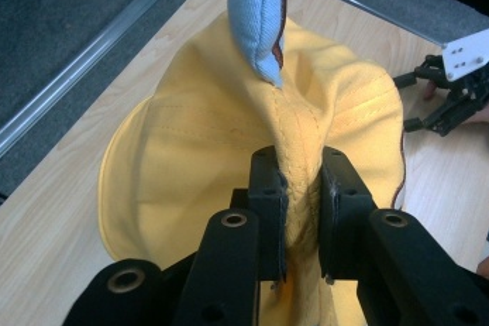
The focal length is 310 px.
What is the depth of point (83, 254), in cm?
39.7
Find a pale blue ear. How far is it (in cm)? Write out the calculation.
Position in the image: (255, 9)
Opposite edges: (236, 40), (282, 40)
Size in the image = 282 - 236 = 46 px
Real size: about 1.4 cm
Distance = focal length * real size / size in the image = 310 * 1.4 / 46 = 9.4 cm
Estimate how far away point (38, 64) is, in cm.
120.1
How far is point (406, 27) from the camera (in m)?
1.273
